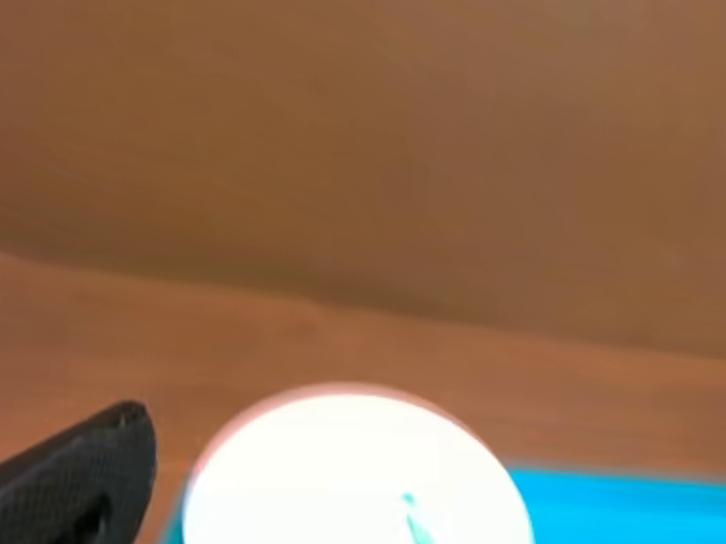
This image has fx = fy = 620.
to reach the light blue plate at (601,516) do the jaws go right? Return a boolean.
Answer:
true
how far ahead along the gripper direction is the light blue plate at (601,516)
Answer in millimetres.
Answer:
about 208 millimetres
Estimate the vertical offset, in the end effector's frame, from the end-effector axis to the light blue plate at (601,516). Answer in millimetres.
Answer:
286 millimetres down
